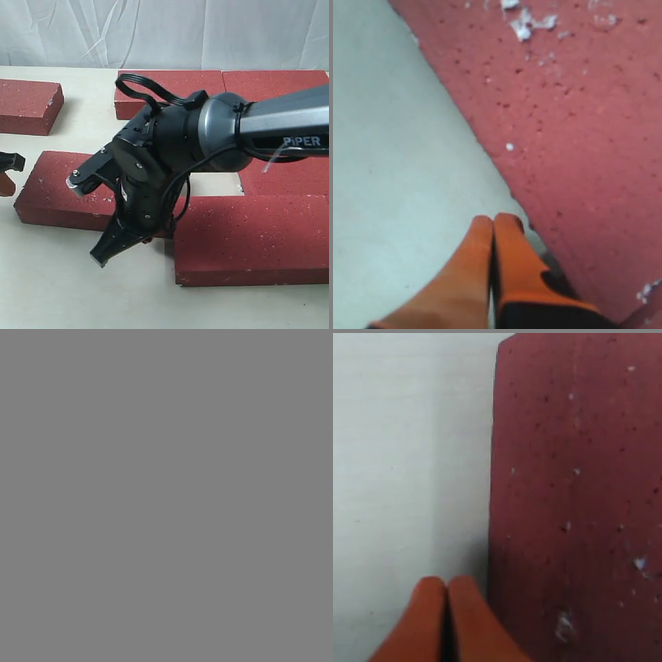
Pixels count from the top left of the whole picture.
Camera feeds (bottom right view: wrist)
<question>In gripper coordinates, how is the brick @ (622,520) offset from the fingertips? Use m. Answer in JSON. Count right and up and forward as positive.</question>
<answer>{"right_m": 0.039, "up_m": 0.029, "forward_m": -0.005}</answer>
